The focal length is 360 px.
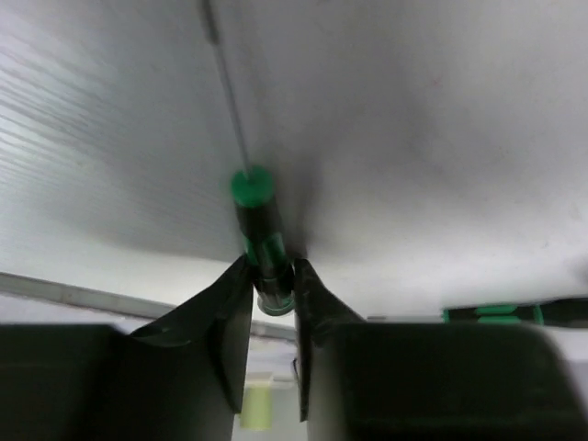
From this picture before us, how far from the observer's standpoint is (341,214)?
0.107 m

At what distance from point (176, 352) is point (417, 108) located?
2.35 inches

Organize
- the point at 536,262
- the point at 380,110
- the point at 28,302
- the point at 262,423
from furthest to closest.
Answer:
the point at 262,423, the point at 28,302, the point at 536,262, the point at 380,110

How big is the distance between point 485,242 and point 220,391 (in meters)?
0.098

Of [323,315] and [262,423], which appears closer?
[323,315]

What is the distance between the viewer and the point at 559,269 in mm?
148

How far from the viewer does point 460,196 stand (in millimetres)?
96

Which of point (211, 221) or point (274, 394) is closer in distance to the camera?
point (211, 221)

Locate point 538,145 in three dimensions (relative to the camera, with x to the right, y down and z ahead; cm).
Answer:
(5.3, -1.7, 7.5)

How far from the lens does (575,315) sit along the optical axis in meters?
0.188

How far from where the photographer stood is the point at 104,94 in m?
0.065

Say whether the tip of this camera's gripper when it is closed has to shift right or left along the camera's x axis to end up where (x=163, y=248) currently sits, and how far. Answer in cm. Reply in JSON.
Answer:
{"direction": "left", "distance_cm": 4.2}

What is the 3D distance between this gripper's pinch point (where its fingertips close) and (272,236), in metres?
0.041

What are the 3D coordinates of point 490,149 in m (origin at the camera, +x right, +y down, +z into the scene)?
(0.044, -0.016, 0.077)

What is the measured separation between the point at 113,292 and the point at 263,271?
0.391ft

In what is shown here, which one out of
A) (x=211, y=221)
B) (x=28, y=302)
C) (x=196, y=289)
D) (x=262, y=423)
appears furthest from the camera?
(x=262, y=423)

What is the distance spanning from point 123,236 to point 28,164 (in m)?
0.044

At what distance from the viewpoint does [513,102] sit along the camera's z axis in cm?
6.4

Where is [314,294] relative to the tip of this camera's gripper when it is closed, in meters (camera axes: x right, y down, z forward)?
(0.013, 0.003, -0.049)

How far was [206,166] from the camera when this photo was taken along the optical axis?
0.086 meters

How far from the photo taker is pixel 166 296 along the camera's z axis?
207 millimetres

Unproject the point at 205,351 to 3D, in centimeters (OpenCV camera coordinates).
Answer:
(-1.7, 2.6, 7.4)

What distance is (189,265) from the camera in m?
0.155

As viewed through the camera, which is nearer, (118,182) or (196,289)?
(118,182)

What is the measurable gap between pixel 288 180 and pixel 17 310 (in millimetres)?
224

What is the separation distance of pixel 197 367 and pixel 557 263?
14.4 cm

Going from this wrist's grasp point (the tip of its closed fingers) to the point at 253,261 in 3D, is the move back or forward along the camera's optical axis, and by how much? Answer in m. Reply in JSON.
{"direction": "back", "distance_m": 0.024}
